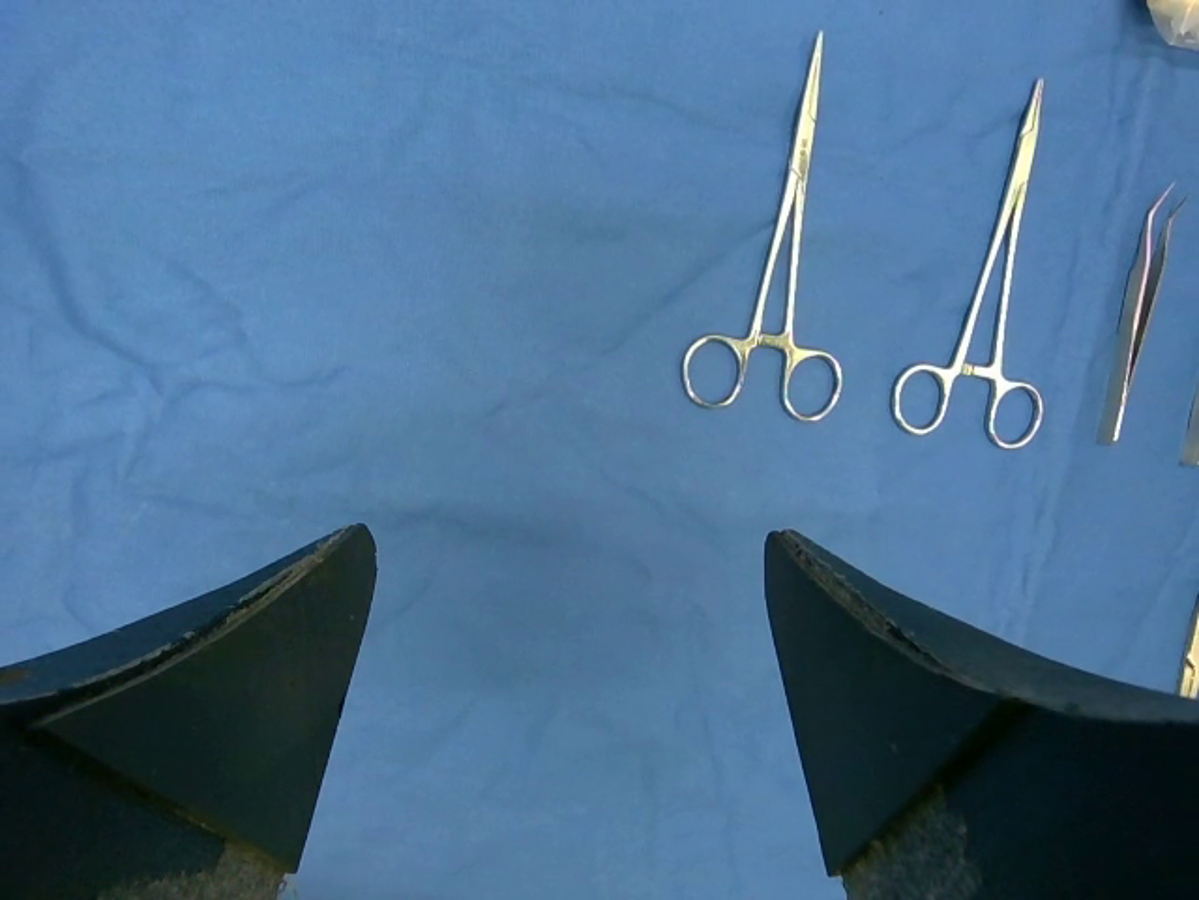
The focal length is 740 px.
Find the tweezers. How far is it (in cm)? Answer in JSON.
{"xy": [1151, 252], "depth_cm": 33.8}
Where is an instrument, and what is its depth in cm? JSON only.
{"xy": [780, 342], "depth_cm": 31.3}
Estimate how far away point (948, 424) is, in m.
0.332
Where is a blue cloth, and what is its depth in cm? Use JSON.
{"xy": [377, 263], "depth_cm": 28.2}
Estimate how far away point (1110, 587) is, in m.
0.358
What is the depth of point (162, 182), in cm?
26.5
